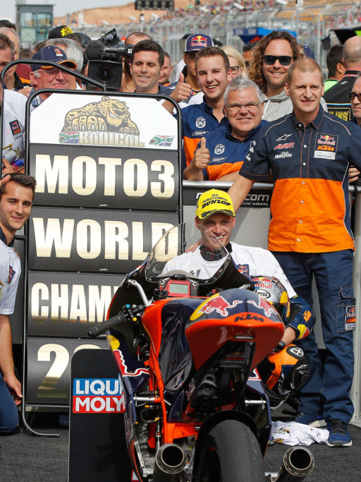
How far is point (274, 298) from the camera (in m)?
8.508
